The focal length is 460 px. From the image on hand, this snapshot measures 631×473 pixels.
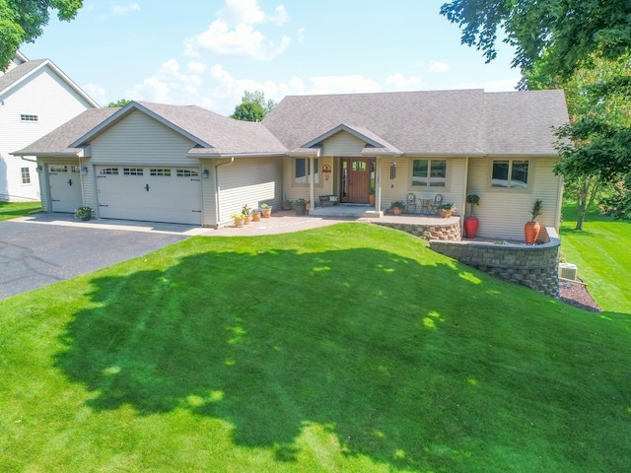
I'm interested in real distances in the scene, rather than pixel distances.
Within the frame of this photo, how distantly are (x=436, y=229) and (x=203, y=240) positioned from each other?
8.35 metres

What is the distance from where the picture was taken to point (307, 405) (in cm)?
647

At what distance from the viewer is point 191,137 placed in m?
15.9

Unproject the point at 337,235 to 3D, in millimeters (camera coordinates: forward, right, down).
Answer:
(15617, 753, -50)

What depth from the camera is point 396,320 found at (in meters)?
9.44

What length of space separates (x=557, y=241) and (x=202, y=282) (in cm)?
1160

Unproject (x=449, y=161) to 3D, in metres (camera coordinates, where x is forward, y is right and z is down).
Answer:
(18.88, 5.48, -3.09)

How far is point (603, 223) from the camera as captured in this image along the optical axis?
3084cm

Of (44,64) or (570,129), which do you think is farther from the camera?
(44,64)

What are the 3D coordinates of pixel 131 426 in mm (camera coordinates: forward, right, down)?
(5879, -2349, 2424)

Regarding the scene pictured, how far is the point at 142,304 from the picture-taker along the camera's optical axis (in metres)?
9.33

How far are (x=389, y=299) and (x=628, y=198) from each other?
16.3 feet

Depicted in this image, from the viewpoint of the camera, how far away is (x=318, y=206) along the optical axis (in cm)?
2084

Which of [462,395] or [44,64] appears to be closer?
[462,395]

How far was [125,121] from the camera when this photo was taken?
56.4 feet

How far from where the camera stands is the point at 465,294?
38.7 feet

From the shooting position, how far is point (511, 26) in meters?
10.8

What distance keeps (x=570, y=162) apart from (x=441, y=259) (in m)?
6.66

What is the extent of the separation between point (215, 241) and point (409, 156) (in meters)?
9.44

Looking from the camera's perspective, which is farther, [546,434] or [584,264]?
[584,264]

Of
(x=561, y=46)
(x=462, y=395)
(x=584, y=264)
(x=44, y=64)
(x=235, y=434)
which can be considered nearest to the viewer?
(x=235, y=434)

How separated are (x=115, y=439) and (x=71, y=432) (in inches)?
24.3

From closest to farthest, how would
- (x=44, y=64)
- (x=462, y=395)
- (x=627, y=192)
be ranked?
(x=462, y=395) → (x=627, y=192) → (x=44, y=64)
